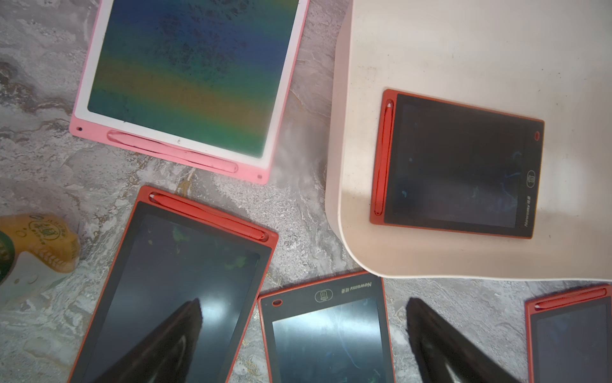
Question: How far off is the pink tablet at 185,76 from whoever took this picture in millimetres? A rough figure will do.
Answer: Estimated at 215 millimetres.

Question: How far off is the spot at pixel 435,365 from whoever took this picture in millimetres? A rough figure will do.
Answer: Estimated at 79 millimetres.

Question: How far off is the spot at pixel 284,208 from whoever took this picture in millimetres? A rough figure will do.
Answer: Estimated at 236 millimetres.

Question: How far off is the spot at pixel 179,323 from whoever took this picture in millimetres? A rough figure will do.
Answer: Estimated at 81 millimetres.

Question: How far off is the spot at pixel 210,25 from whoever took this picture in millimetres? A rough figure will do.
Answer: Estimated at 217 millimetres.

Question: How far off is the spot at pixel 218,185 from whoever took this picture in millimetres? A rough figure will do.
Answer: Estimated at 226 millimetres.

